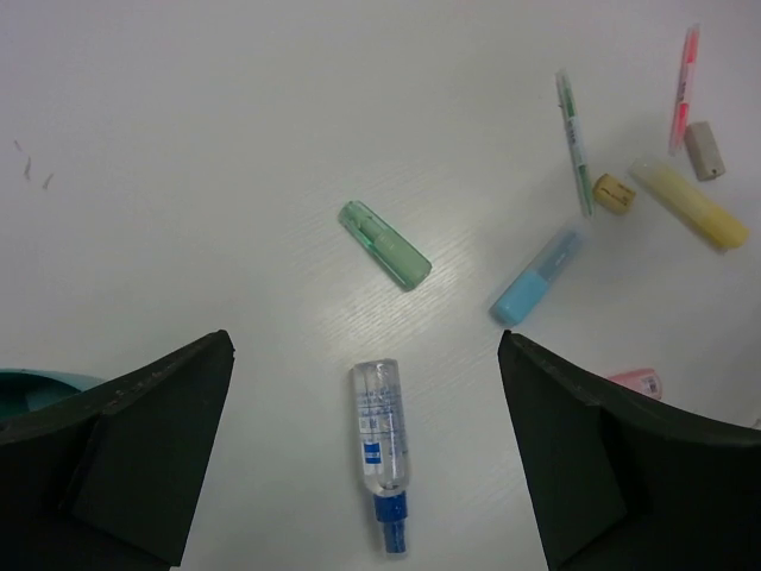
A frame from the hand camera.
Q: Annotating this image, I draw a line starting at the pale green marker @ [561, 77] and ending at the gripper. Does it head left or right?
A: left
Q: Pulling a blind down over this picture from the top, which disappears first: the blue marker @ [529, 286] or the pale green marker @ [561, 77]?
A: the pale green marker
